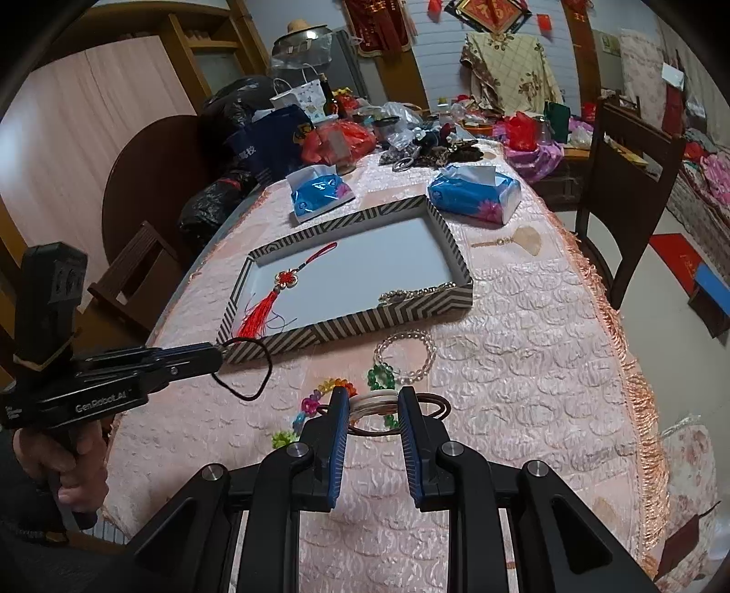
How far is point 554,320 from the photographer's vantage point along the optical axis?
0.254 metres

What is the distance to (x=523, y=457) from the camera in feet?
0.614

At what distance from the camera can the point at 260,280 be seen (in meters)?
0.465

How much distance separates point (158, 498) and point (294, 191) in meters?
0.627

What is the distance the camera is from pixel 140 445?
0.311 metres

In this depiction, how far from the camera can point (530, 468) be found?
64 millimetres

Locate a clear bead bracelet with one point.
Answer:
(431, 346)

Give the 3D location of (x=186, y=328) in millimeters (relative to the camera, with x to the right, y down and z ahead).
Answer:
(-347, 9, 460)

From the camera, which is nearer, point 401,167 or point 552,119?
point 401,167

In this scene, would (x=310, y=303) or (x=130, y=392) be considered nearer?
(x=130, y=392)

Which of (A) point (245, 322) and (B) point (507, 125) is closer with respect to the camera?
(A) point (245, 322)

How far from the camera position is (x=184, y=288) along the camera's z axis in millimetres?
575

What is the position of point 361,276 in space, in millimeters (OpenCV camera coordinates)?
(-8, -66, 387)

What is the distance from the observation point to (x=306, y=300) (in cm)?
38.9

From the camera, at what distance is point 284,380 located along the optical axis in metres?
0.315

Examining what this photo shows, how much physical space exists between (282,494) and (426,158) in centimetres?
71.5

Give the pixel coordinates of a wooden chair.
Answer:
[629,182]

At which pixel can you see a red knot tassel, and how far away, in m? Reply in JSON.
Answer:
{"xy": [256, 314], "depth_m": 0.390}

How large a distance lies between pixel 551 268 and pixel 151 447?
2.023ft

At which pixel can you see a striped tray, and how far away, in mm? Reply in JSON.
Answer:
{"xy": [342, 326], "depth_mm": 309}

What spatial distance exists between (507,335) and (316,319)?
230 mm
